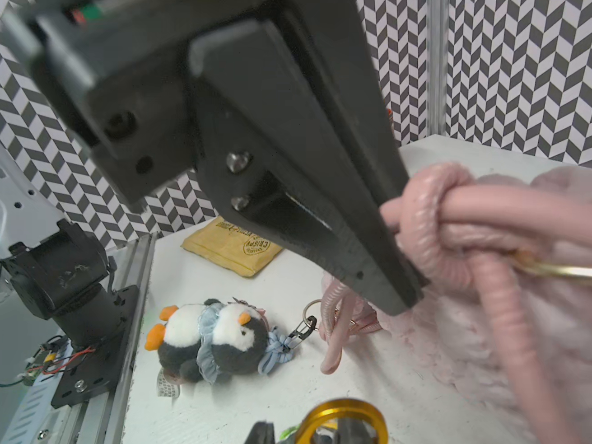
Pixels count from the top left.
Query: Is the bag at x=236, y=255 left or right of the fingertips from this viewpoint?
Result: left
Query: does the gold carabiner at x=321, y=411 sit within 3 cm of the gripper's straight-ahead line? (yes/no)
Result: yes
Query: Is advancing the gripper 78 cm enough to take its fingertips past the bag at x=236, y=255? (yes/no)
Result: yes
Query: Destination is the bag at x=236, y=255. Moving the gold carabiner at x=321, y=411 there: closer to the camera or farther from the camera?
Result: farther
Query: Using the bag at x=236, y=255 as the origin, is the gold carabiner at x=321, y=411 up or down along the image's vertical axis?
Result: down
